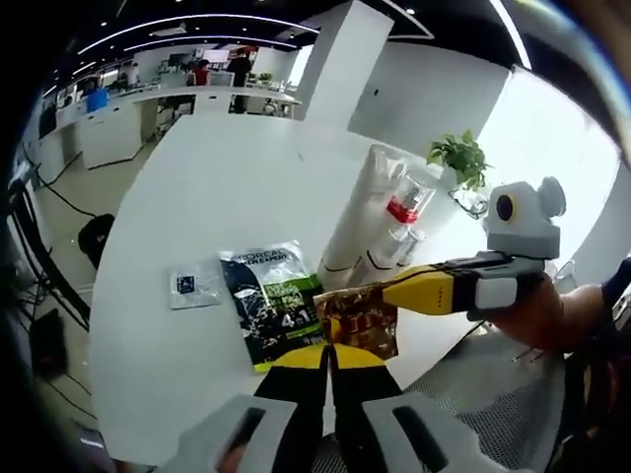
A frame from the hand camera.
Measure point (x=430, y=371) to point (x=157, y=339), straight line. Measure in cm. About 34 centimeters, straight-line.
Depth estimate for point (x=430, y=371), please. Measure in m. Close to 0.22 meters.
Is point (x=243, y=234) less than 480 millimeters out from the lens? Yep.
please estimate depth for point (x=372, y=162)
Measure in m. It's about 0.16 meters away.
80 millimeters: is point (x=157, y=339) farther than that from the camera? Yep.
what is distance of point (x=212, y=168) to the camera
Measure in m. 0.39 meters.
